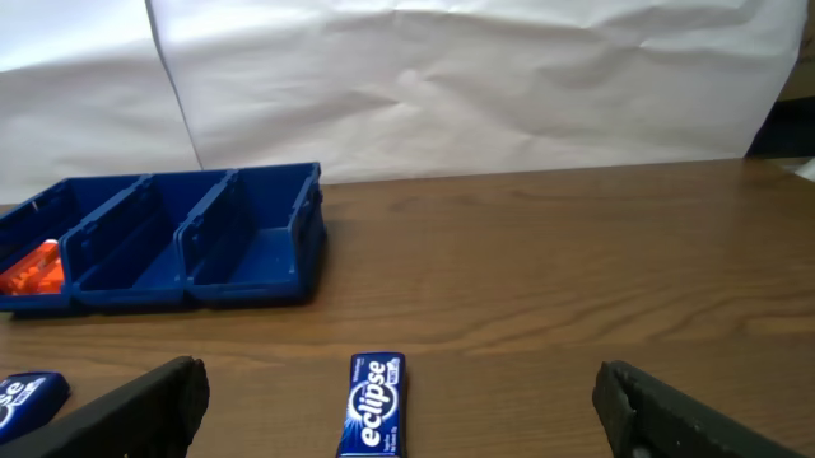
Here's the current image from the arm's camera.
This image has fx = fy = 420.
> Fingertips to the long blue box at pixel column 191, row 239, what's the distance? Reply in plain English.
312 millimetres from the fingertips.
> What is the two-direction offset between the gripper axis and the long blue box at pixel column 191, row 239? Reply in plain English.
It's 186 millimetres to the left and 98 millimetres down in the gripper's frame.
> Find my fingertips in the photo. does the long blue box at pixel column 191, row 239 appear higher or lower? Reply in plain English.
In the photo, the long blue box at pixel column 191, row 239 appears higher than the fingertips.
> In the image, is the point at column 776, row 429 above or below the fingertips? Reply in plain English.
In the image, the point at column 776, row 429 is below the fingertips.
